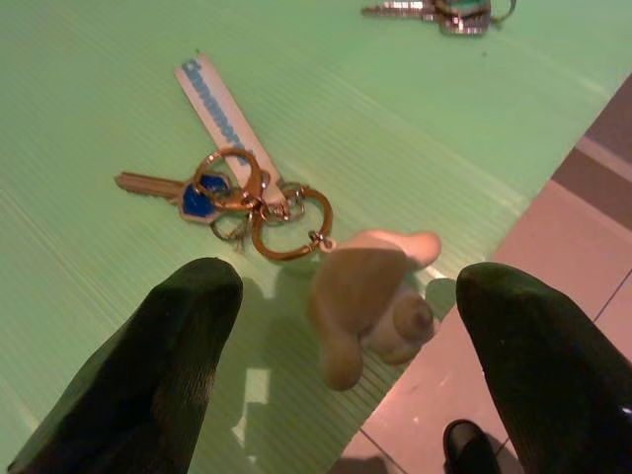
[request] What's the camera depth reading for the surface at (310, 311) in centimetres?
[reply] It's about 12.8 centimeters away.
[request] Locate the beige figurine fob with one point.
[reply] (371, 301)
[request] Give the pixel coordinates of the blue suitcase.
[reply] I can't find the blue suitcase in this picture.
